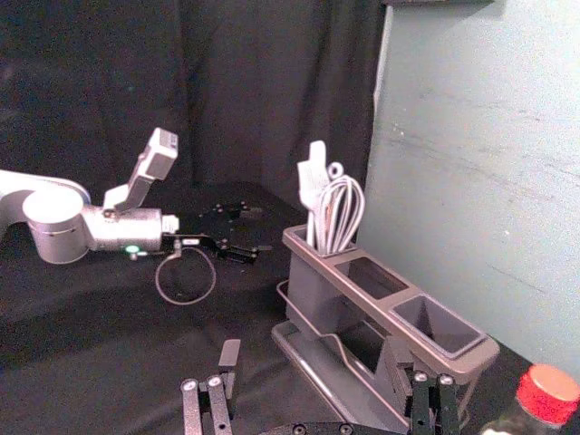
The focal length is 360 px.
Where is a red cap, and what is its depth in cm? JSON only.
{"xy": [548, 393], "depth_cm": 23.0}
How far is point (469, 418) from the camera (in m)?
0.396
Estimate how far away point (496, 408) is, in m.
0.414
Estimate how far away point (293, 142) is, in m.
0.993
